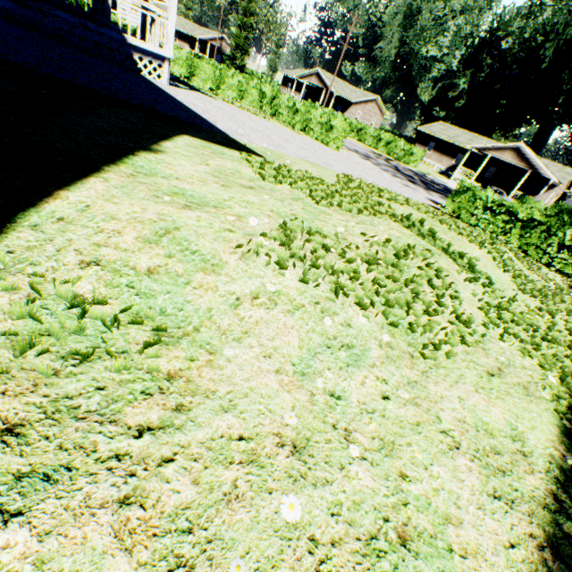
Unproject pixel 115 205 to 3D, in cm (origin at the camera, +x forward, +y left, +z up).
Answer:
(229, 137, 65)

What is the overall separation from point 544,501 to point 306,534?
175 centimetres

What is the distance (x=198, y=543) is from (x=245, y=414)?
0.58 m

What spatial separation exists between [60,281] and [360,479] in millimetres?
2133

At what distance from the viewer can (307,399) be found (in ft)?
6.04

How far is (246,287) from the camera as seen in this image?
2.19 metres

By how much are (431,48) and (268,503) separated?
92.0m

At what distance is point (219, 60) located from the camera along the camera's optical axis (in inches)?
2623

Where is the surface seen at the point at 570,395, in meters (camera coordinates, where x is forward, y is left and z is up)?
(3.20, -3.19, -1.23)

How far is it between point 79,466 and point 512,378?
12.4ft

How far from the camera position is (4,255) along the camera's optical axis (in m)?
1.83

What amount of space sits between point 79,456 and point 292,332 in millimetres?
1359

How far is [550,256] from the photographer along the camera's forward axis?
13977mm

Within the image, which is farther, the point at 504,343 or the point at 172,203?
the point at 504,343

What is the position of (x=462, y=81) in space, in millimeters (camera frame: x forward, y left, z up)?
(51031, -31496, 36440)

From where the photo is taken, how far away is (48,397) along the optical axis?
50.5 inches

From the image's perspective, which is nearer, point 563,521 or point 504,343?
point 563,521

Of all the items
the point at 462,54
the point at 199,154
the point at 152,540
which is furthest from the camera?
the point at 462,54

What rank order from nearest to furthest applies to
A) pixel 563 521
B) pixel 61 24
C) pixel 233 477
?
pixel 233 477 → pixel 563 521 → pixel 61 24

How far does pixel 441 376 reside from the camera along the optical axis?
261 centimetres

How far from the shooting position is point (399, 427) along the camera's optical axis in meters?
1.94

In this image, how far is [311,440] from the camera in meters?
1.61
